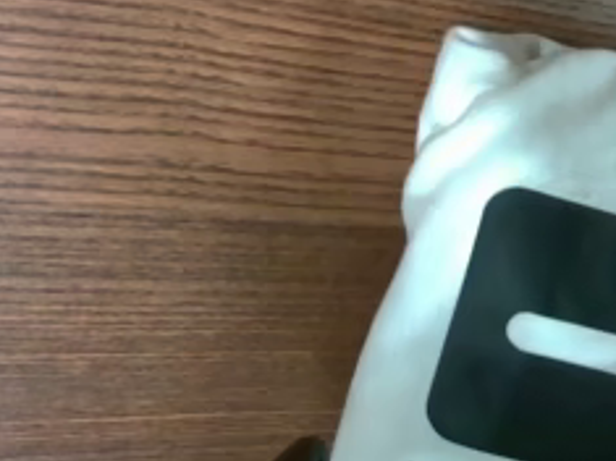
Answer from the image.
**I'd like to know which is nearer the camera: the spot at pixel x=509, y=307 or the spot at pixel x=370, y=174. Reply in plain English.**
Between the spot at pixel x=509, y=307 and the spot at pixel x=370, y=174, the one more in the foreground is the spot at pixel x=509, y=307.

**I'd like to know which is nearer the camera: the spot at pixel x=95, y=323 or the spot at pixel x=452, y=273. Reply in plain English.**
Between the spot at pixel x=95, y=323 and the spot at pixel x=452, y=273, the one more in the foreground is the spot at pixel x=452, y=273.

**What is the distance between the camera and the spot at pixel x=381, y=226? Round it. Reply in plain English.**
Measured from the camera, the spot at pixel x=381, y=226 is 7 inches away.

**Depth of the spot at pixel x=507, y=454 from the viewer? Round it. Reply in plain English.**
Seen from the camera, the spot at pixel x=507, y=454 lies at a depth of 6 inches.

**Given 3.8 inches, is the spot at pixel x=255, y=284 nearer the camera than that?**
nope

